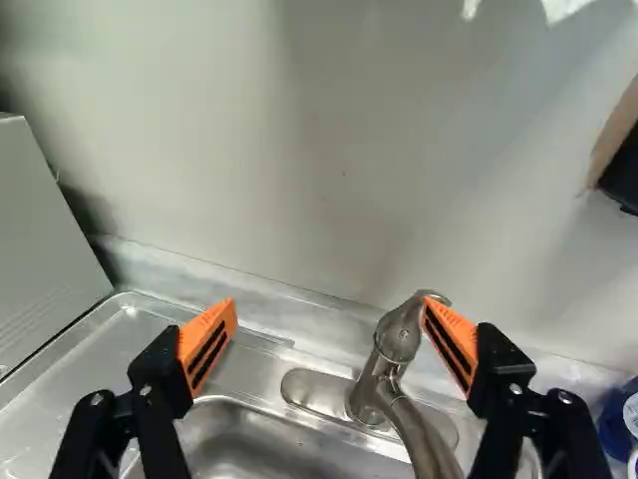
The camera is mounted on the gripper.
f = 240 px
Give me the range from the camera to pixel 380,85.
about 22.5 centimetres
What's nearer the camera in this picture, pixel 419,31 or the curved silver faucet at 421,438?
the curved silver faucet at 421,438
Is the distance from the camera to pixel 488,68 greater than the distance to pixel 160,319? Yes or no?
no
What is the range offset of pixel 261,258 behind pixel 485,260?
about 9.3 centimetres
